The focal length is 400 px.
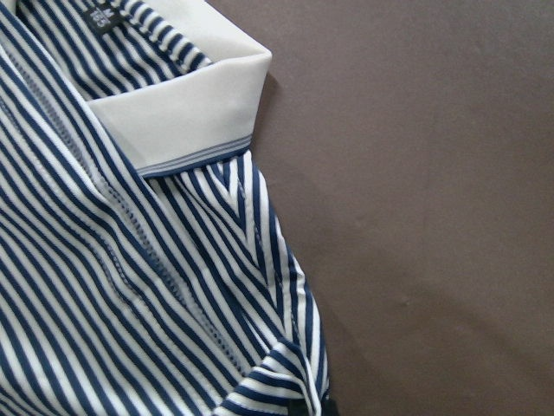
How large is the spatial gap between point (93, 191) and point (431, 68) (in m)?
0.154

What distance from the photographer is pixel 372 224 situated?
16.6 cm

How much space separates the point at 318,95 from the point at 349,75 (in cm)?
1.6

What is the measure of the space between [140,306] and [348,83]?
0.425 feet

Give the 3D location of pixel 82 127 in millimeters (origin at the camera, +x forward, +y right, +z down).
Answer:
(174, -85, -34)

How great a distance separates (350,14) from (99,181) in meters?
0.132

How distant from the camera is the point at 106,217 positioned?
0.559 ft

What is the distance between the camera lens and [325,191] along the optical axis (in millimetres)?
170

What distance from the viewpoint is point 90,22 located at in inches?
7.24

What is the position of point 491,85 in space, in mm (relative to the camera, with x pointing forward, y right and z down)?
(168, 90, -51)

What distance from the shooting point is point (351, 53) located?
0.582ft

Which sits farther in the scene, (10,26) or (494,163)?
(10,26)

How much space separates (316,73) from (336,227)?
6.9 cm

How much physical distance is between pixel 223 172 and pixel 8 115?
4.09 inches

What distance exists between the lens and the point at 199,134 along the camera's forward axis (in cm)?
16.6

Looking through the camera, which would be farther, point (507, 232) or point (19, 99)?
point (19, 99)

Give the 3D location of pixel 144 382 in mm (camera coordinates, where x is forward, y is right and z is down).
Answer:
(161, -54, 71)

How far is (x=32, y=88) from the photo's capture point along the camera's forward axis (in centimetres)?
18.2

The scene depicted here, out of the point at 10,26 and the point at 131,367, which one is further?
the point at 10,26

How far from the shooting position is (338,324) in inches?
6.35

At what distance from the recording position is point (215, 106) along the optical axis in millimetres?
165
